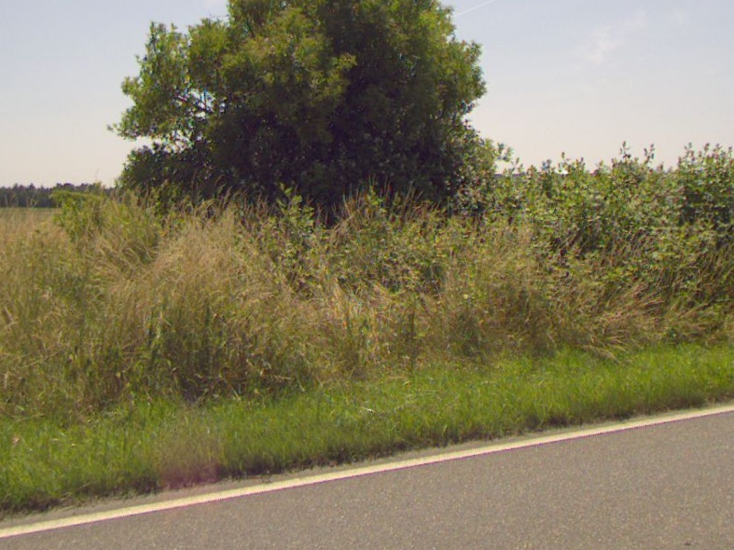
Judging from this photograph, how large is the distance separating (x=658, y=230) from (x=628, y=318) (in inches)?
82.0

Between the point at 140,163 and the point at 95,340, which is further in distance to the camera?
the point at 140,163

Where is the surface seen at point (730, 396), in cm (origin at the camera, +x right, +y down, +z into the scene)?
(295, 94, 814)

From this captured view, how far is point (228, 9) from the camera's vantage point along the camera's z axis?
16.7 meters

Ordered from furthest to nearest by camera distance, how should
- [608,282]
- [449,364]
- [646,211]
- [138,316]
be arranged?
[646,211] > [608,282] > [449,364] > [138,316]

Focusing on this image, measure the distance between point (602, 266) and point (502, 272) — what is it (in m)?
1.43

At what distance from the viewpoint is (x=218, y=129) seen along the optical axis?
588 inches

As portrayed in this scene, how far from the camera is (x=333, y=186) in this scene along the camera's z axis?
14119 mm

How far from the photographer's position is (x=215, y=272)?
7831mm

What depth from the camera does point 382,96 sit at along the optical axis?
14888mm

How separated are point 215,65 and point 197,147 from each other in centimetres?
166

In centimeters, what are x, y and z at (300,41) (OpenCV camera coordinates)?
(-100, -339, 1363)

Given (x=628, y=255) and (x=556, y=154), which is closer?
(x=628, y=255)

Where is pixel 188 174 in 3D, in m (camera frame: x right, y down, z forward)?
(-3.09, -1.67, 15.61)

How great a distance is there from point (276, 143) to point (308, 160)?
3.78ft

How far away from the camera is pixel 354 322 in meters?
8.52

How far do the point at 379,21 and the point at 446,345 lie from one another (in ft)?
23.5

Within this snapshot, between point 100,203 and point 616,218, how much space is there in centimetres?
678

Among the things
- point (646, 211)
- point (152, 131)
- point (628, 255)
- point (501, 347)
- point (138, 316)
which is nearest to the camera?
point (138, 316)

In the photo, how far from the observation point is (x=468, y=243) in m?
11.9

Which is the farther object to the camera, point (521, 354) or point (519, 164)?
point (519, 164)

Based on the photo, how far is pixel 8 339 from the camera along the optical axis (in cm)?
717

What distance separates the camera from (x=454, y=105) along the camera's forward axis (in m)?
16.8
